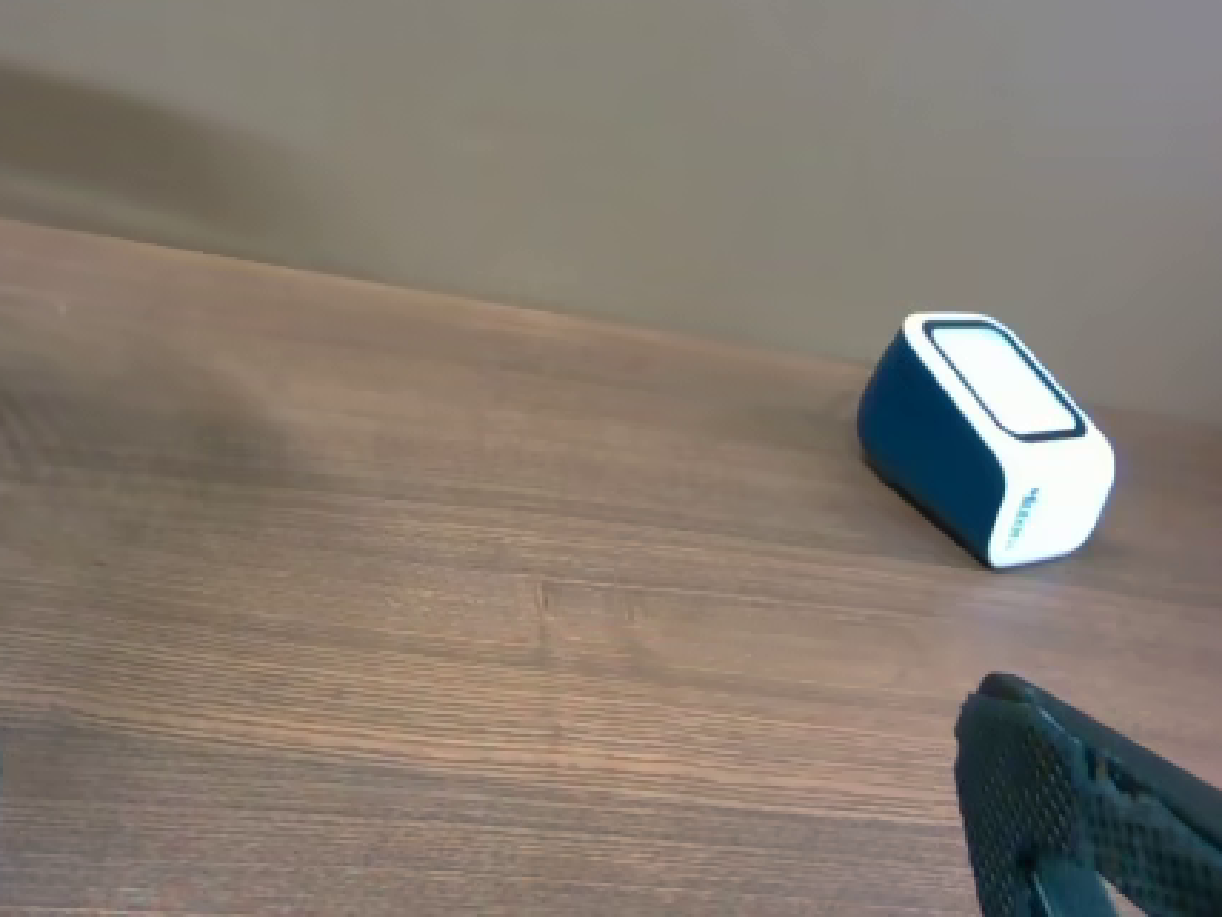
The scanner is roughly 13.5 cm across.
